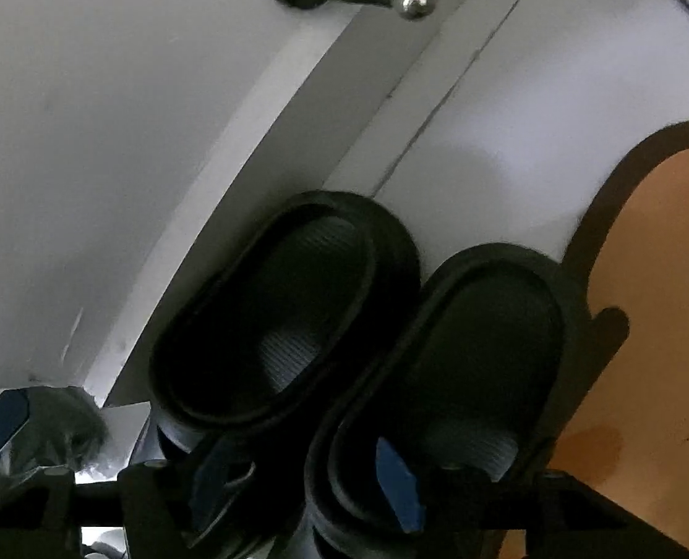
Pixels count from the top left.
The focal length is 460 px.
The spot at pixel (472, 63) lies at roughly 0.298 metres from the camera.
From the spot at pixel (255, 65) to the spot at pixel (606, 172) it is 0.226 metres.
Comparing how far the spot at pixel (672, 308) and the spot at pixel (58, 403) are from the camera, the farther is the spot at pixel (58, 403).
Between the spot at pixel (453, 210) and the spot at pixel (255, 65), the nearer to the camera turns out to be the spot at pixel (255, 65).
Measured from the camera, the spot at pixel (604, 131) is 0.262 metres away.
